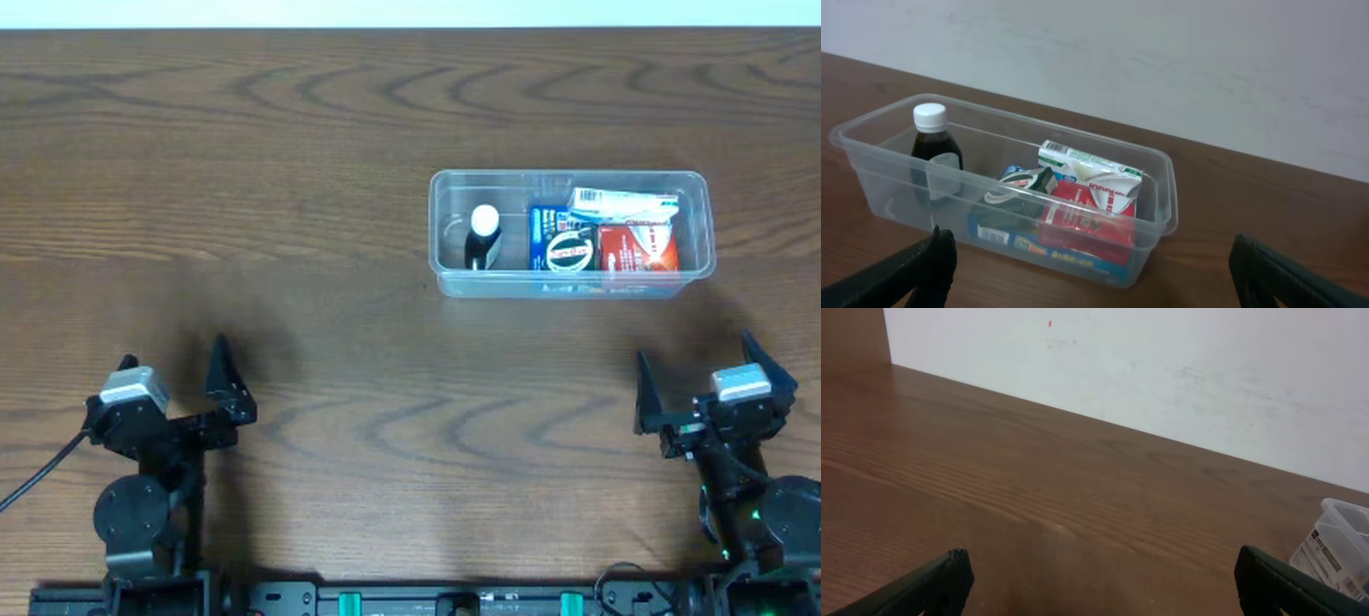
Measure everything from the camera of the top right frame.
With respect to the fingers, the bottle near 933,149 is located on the left.
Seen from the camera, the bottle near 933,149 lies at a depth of 28.4 cm.
